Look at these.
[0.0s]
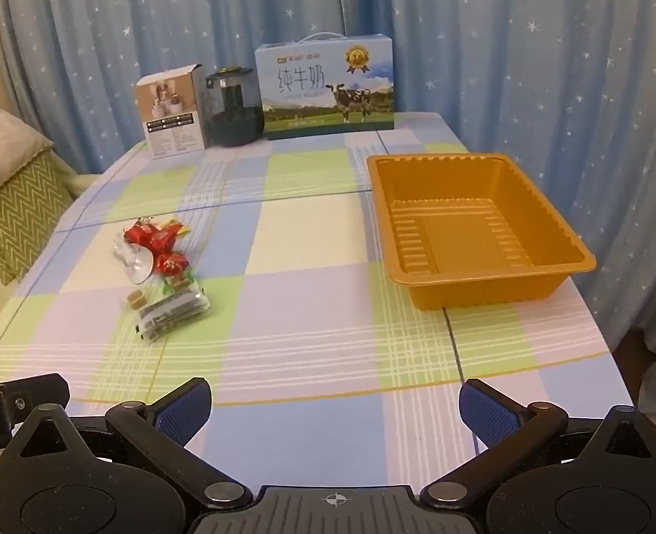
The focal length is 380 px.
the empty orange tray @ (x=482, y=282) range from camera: 33.3 cm.
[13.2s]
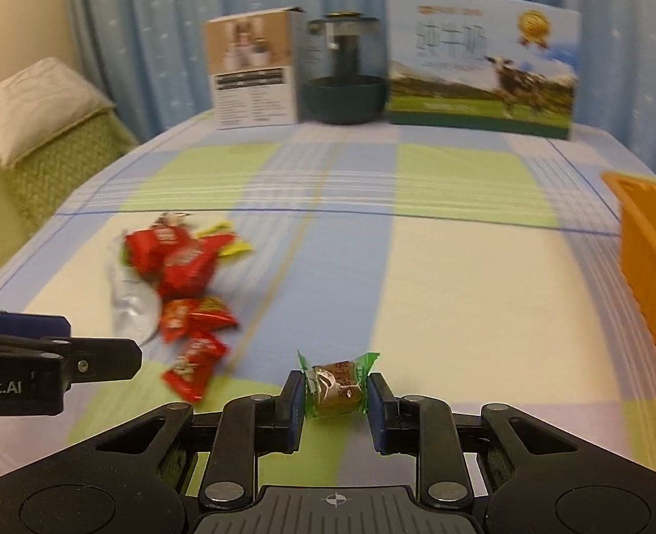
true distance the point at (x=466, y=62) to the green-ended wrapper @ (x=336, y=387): 48.7 cm.
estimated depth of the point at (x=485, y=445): 7.8 cm.
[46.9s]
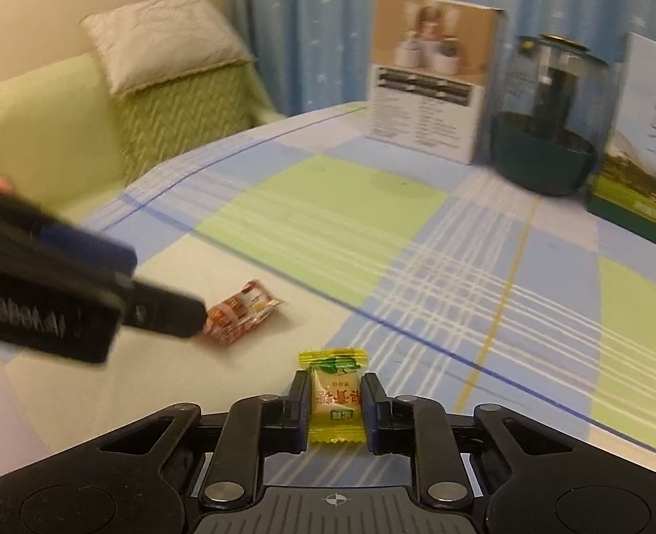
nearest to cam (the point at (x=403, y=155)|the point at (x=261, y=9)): The point at (x=403, y=155).
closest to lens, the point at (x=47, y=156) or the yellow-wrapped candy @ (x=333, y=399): The yellow-wrapped candy @ (x=333, y=399).
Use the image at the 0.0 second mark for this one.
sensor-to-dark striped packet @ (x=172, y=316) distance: 38.0 cm.
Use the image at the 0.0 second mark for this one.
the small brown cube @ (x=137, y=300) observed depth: 41.7 cm.
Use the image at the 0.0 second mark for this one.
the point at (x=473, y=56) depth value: 79.4 cm.
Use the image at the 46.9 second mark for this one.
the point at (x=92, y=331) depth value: 9.4 cm.
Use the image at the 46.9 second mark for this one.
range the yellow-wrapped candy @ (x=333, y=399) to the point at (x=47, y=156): 119.5 cm.
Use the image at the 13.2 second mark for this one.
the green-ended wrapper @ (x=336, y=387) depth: 13.9 cm.
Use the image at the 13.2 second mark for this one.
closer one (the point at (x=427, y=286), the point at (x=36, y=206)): The point at (x=427, y=286).
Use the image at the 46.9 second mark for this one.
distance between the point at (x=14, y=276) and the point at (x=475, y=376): 19.6 cm.
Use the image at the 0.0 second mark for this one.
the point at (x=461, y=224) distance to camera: 49.4 cm.
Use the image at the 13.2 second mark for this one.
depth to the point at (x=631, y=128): 53.4 cm.
